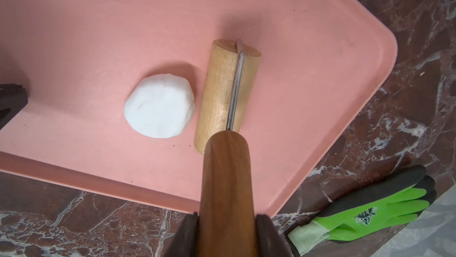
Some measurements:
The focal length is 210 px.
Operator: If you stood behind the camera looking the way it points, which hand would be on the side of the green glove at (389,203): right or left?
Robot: right
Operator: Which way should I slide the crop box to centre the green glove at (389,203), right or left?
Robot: right
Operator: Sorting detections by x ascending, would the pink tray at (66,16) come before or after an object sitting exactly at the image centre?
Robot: before
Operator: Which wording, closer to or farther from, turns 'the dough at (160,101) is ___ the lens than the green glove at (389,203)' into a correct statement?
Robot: closer to
